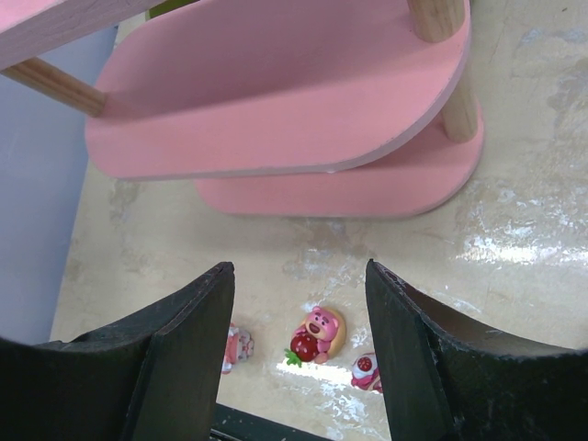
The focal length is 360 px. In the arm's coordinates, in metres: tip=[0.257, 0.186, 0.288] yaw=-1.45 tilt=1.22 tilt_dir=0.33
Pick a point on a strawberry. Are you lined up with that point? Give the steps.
Strawberry: pixel (319, 335)
Going straight down, the gripper lands at: (429, 308)
Error right in the image ≈ -0.110 m
Error up in the image ≈ -0.026 m
Image right, in the arm's axes = (cos(yaw), sin(yaw)) = (cos(-1.45), sin(-1.45)) = (0.121, -0.993)
Image up, in the arm's axes = (-sin(yaw), cos(yaw)) = (0.993, 0.121)
Move = error right · image right + error up · image up = -0.110 · (0.121, -0.993) + (-0.026) · (0.993, 0.121) = (-0.039, 0.106) m
Goal = tip + move = (0.257, 0.186) + (-0.039, 0.106) = (0.218, 0.292) m
Distance to move = √((-0.039)² + 0.106²) = 0.113 m
Lined up (within 0.02 m)? 0.113 ≥ 0.02, so no
